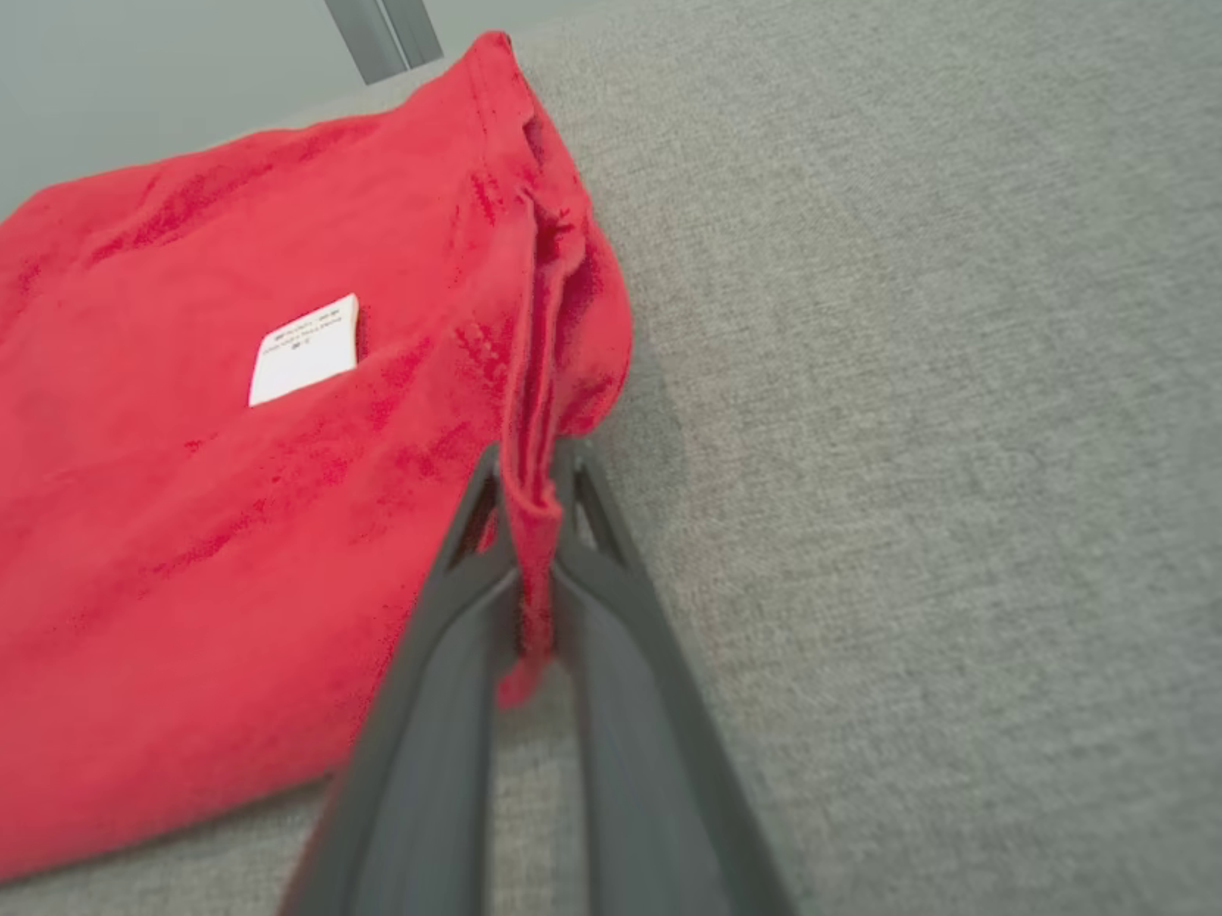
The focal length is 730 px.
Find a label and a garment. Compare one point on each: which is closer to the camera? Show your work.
Label: at (306, 350), depth: about 16.3 cm
Garment: at (37, 575), depth: about 14.3 cm
Depths: 14.3 < 16.3
Closer to the camera: garment
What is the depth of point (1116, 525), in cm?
10.9
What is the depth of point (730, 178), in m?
0.18
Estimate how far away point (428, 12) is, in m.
0.57
